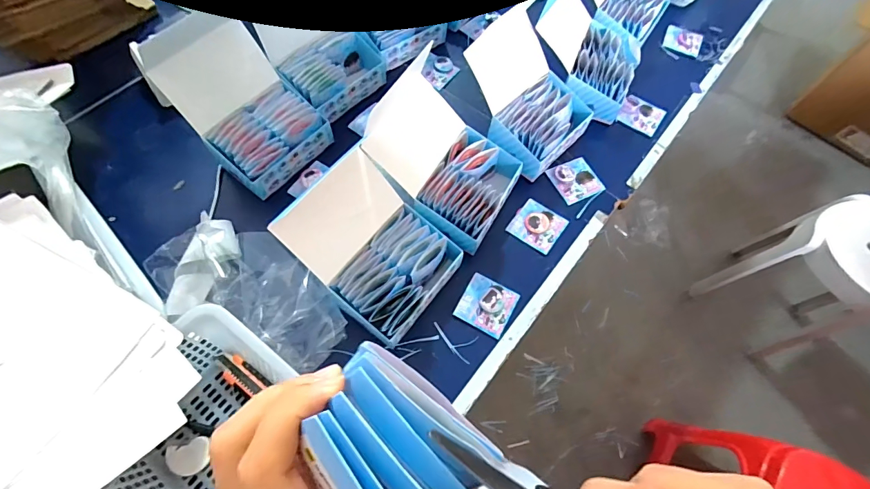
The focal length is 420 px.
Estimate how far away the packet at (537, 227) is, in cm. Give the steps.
Opposite edges: (516, 212), (557, 239)
Real span ≈ 7.2 cm
Span in the image = √((557 − 516)² + (239 − 212)²) = 49 px
Depth = focal length × real span ÷ span in the image = 420 × 7.2 ÷ 49 = 61.7 cm
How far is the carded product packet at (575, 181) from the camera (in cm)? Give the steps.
Opposite edges: (563, 163), (588, 198)
Real span ≈ 6.6 cm
Span in the image = √((588 − 563)² + (198 − 163)²) = 43 px
Depth = focal length × real span ÷ span in the image = 420 × 6.6 ÷ 43 = 64.5 cm
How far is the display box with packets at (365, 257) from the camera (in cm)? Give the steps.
Opposite edges: (312, 185), (428, 306)
Real span ≈ 20.5 cm
Span in the image = √((428 − 312)² + (306 − 185)²) = 168 px
Depth = focal length × real span ÷ span in the image = 420 × 20.5 ÷ 168 = 51.2 cm
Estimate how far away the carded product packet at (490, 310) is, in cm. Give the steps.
Opposite edges: (463, 292), (510, 317)
Real span ≈ 7.1 cm
Span in the image = √((510 − 463)² + (317 − 292)²) = 53 px
Depth = focal length × real span ÷ span in the image = 420 × 7.1 ÷ 53 = 56.3 cm
